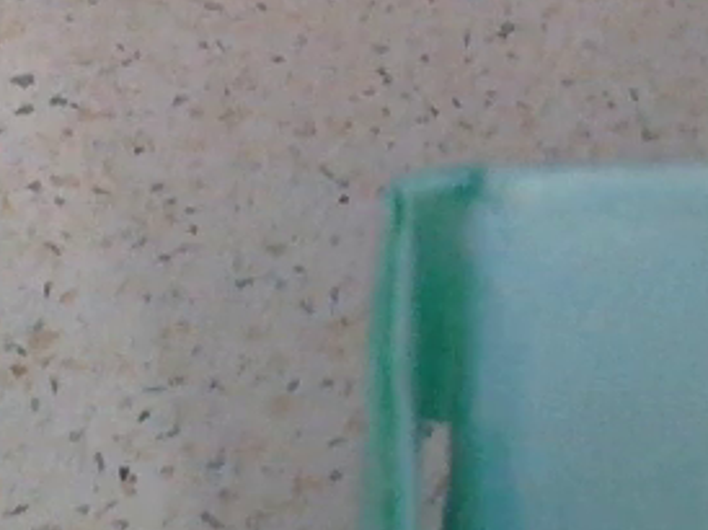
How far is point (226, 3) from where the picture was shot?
232mm

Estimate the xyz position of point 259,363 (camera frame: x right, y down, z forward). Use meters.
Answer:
(-0.015, 0.016, 0.161)

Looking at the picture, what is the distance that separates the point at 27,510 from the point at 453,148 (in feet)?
0.366

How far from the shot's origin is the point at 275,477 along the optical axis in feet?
0.480

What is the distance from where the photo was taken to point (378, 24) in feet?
0.773

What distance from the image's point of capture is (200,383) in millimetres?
156

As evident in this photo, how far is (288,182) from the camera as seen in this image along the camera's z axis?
193 mm

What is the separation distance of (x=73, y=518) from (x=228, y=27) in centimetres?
12.4

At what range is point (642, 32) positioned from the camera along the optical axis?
0.252 meters

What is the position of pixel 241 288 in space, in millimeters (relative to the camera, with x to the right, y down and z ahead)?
(-19, 4, 172)

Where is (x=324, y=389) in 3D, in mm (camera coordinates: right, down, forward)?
(-5, 20, 159)

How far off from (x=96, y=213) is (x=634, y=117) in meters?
0.119

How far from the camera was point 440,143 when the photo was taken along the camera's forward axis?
208mm

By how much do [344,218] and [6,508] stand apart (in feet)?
0.262

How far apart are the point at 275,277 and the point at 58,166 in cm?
4.6

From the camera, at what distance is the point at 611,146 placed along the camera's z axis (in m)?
0.217

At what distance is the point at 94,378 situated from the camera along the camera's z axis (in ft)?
0.506
